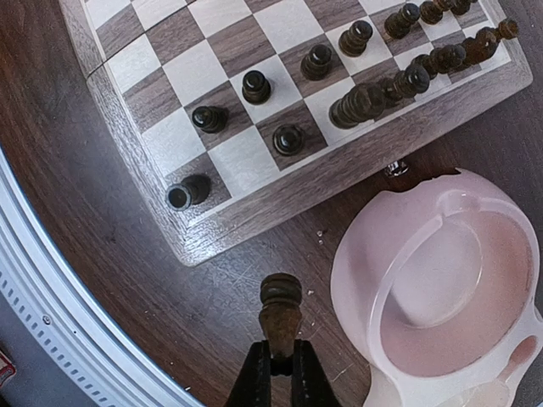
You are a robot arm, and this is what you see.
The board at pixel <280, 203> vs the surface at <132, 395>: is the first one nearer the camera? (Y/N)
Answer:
Y
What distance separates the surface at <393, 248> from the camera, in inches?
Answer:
About 5.6 inches
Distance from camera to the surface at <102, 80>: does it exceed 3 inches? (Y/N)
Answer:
Y
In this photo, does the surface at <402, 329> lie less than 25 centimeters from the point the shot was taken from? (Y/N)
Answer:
Y
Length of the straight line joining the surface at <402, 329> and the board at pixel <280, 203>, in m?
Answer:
About 0.140 meters
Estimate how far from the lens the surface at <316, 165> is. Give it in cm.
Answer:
About 15.8 centimeters
